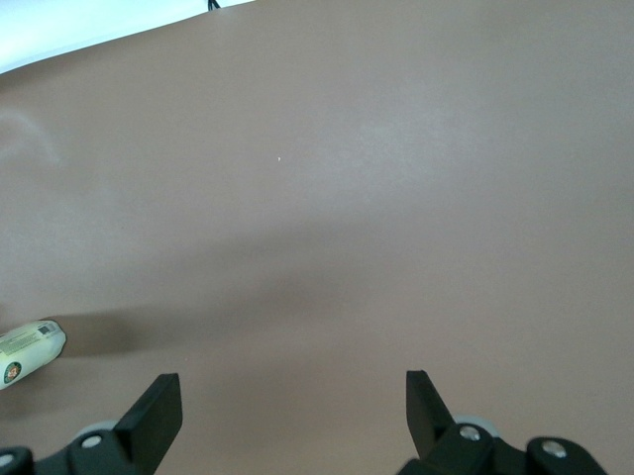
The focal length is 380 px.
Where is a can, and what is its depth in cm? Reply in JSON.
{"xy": [29, 352], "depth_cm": 57.0}
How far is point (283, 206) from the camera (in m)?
0.611
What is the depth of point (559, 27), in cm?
56.5
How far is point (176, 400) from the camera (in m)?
0.146
